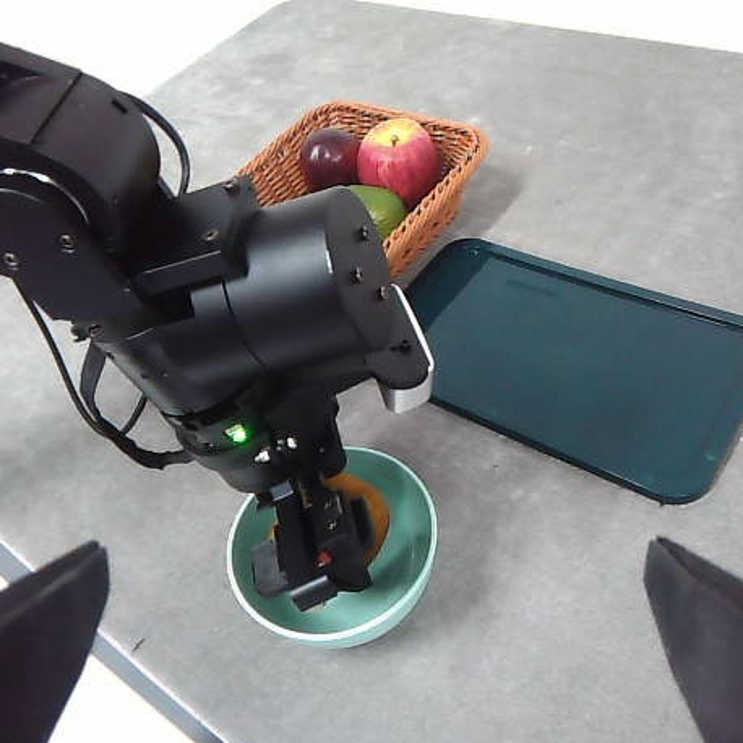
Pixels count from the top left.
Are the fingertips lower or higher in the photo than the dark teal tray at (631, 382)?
lower
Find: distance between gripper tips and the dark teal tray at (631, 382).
41.8 centimetres
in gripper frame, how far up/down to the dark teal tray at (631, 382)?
down: 10.6 centimetres
